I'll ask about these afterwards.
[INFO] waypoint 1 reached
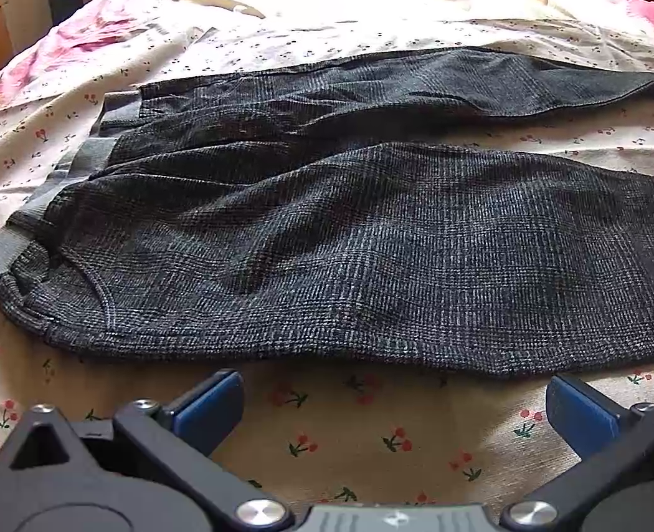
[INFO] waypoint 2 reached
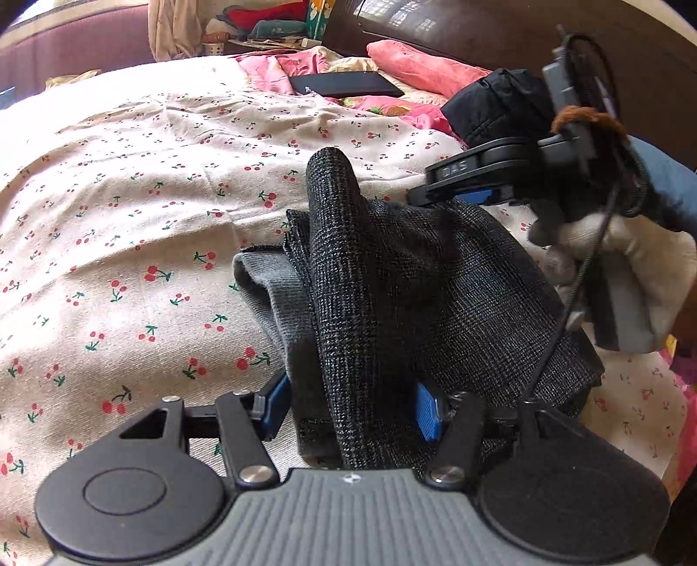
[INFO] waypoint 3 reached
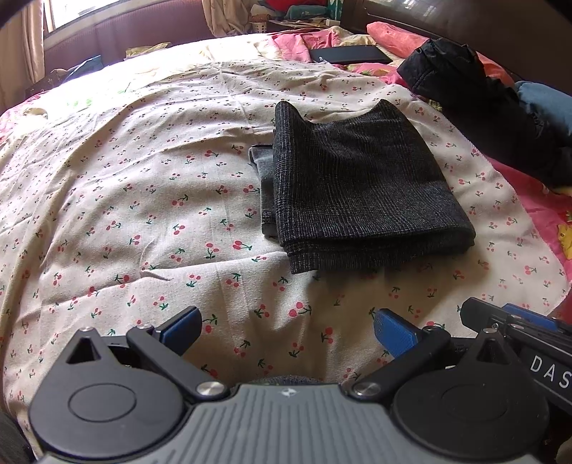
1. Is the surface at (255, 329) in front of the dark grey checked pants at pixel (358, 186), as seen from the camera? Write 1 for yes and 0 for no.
1
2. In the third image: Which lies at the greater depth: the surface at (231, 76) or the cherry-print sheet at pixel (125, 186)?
the surface at (231, 76)
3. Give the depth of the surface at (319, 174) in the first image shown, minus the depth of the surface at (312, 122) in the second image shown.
-3.8 inches
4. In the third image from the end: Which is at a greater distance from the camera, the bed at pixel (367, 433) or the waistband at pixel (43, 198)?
the waistband
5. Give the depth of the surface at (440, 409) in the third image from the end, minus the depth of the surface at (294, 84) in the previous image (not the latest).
-14.8 inches
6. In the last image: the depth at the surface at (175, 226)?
approximately 9.5 inches
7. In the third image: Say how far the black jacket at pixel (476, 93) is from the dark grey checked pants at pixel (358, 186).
approximately 10.8 inches
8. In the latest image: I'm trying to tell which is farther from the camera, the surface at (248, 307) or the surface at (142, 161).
the surface at (142, 161)
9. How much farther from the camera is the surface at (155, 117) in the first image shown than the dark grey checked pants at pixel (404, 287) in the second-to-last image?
9.0 inches
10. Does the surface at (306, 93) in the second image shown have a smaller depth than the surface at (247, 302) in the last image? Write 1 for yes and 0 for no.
0
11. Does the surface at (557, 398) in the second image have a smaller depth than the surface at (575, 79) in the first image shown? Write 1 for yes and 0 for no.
1
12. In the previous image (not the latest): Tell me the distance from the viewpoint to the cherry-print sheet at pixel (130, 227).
approximately 7.6 inches
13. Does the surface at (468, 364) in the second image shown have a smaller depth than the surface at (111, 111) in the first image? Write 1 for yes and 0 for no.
1
